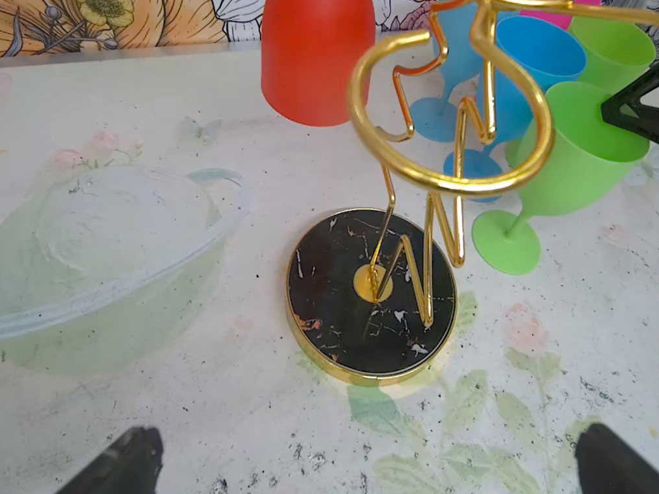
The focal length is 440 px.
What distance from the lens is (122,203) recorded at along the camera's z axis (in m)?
0.435

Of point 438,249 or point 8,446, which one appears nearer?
point 8,446

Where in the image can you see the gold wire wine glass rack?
[372,301]

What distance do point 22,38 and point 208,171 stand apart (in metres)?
0.290

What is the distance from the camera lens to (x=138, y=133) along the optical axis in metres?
0.481

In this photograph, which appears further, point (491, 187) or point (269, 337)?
point (269, 337)

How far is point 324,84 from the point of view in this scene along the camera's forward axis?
287 millimetres

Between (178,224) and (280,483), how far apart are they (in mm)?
229

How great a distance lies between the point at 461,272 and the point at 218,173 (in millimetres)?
266

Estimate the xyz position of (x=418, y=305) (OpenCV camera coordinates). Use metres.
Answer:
(0.078, 0.045, 0.381)

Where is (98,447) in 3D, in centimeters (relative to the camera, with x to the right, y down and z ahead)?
(-15.8, 12.8, 33.7)

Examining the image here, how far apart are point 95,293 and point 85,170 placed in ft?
0.429

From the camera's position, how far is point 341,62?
277 mm

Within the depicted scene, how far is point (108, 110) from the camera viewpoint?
49.4 cm

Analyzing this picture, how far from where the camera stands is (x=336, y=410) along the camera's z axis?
1.178ft

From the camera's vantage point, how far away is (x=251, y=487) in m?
0.331

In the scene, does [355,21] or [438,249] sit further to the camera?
[438,249]

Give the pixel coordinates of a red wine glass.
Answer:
(318,29)

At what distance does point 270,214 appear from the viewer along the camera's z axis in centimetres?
44.5
